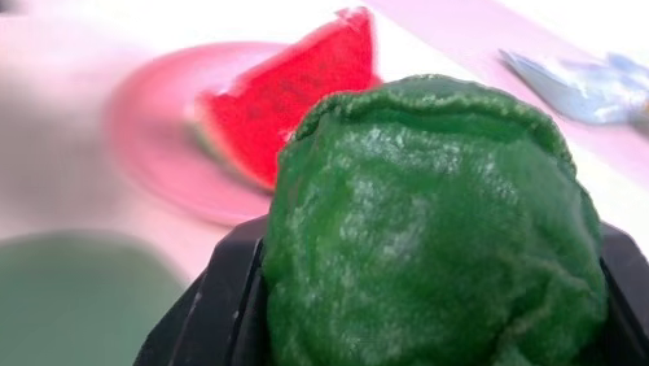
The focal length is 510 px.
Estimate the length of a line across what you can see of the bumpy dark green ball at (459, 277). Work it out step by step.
Physical size ≈ 4.4 cm
Edge pixels: (267, 291), (601, 267)
Size in pixels = √((601 − 267)² + (291 − 267)²) = 335 px
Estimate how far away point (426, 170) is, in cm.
6.3
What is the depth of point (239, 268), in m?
0.07
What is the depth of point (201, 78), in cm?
39.1
